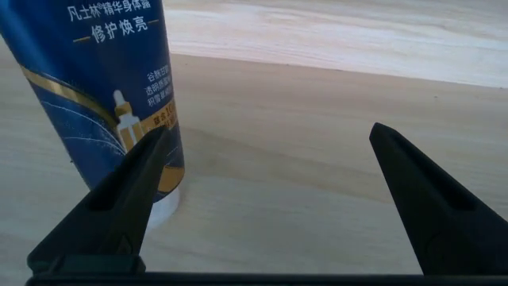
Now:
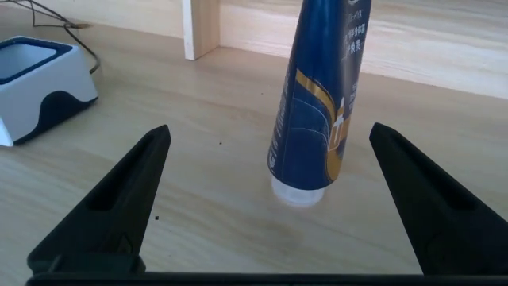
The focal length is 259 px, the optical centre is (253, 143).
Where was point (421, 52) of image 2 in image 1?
[320, 37]
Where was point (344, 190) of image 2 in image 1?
[203, 198]
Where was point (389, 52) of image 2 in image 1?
[289, 39]
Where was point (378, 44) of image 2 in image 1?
[276, 32]
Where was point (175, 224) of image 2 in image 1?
out of view
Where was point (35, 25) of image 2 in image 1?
out of view
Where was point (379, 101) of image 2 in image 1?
[277, 91]
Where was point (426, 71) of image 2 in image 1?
[328, 56]
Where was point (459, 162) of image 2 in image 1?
[345, 148]
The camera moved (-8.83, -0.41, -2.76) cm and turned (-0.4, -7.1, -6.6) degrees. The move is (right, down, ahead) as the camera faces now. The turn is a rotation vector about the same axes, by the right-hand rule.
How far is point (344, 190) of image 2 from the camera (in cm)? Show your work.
In image 1: (203, 198)
Lens distortion: small
Corrected for the turn = (203, 198) rotated by (0.4, 7.1, 6.6) degrees = (230, 191)
Shift in x = 230 - 344 = -114 px
Pixels from centre = 230 - 253 = -23 px
Depth = (focal length · move right - pixels from centre · move ahead) / shift = (259 · (-8.83) - (-23) · (-2.76)) / (-114) = (-2286.97 - 63.48) / (-114) = -2350.45 / (-114) = 20.6 cm
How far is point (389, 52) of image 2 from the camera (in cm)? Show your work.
In image 1: (289, 39)
Lens distortion: small
Corrected for the turn = (289, 39) rotated by (0.4, 7.1, 6.6) degrees = (335, 41)
Shift in x = 335 - 389 = -54 px
Pixels from centre = 335 - 253 = 82 px
Depth = (focal length · move right - pixels from centre · move ahead) / shift = (259 · (-8.83) - 82 · (-2.76)) / (-54) = (-2286.97 - (-226.32)) / (-54) = -2060.65 / (-54) = 38.2 cm
